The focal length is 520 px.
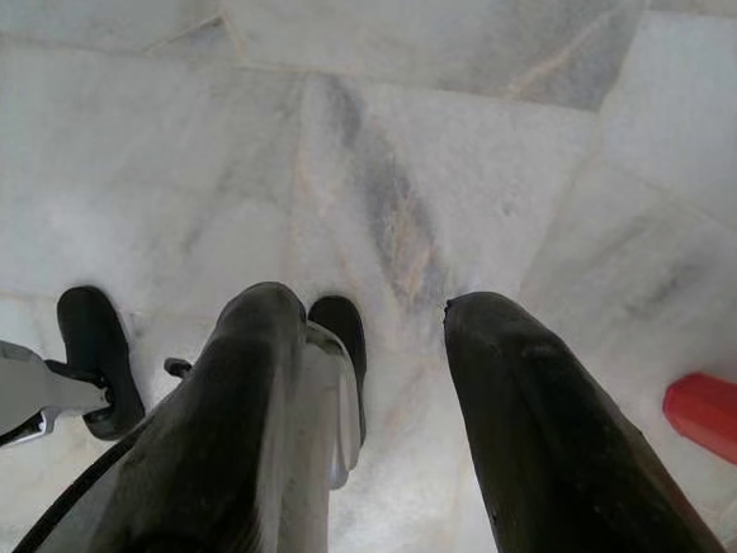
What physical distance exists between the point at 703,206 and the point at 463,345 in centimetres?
67.2

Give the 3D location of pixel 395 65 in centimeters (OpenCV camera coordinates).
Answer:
(3.1, -25.5, 61.4)

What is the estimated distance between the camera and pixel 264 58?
24.14 inches

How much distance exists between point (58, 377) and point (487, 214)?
19.79 inches

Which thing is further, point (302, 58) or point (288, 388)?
point (302, 58)

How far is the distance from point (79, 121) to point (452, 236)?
0.484 m

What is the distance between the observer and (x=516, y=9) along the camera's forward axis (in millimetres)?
610

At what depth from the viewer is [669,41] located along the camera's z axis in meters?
0.614

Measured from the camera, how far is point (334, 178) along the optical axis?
2.046 feet

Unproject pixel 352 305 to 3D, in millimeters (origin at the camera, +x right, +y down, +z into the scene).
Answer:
(-22, 36, 633)

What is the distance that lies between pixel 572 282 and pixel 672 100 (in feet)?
0.816

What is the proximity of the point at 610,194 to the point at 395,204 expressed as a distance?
10.37 inches

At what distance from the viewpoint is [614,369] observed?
64.0cm

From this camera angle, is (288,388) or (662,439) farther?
(662,439)

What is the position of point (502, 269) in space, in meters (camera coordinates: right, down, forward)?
(0.165, -0.008, 0.631)

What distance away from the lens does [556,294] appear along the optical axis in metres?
0.633

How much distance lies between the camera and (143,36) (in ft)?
2.004

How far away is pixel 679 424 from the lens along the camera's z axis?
2.045 feet

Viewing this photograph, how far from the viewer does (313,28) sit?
0.610 m

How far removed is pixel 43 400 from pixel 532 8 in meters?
0.675
